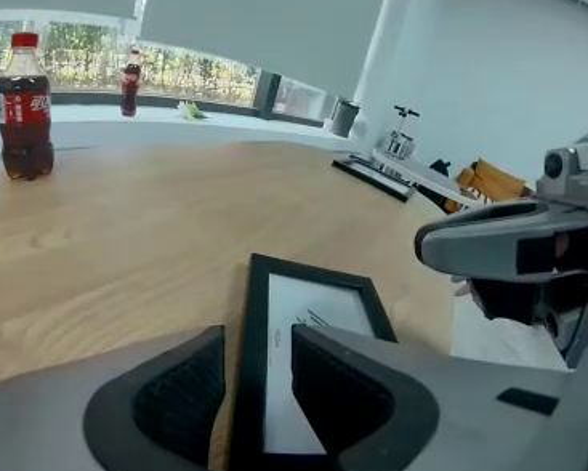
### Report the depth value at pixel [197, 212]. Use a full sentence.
The distance from the camera to pixel [197, 212] is 24.6 centimetres.

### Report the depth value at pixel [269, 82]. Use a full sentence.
The distance from the camera to pixel [269, 82] is 133.9 centimetres.

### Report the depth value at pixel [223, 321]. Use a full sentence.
The distance from the camera to pixel [223, 321] is 15.3 centimetres.

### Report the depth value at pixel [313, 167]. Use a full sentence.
The distance from the camera to pixel [313, 167] is 54.5 centimetres.

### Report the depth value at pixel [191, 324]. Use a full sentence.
The distance from the camera to pixel [191, 324] is 14.1 centimetres.

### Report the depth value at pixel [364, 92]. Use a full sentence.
The distance from the camera to pixel [364, 92] is 198.3 centimetres.

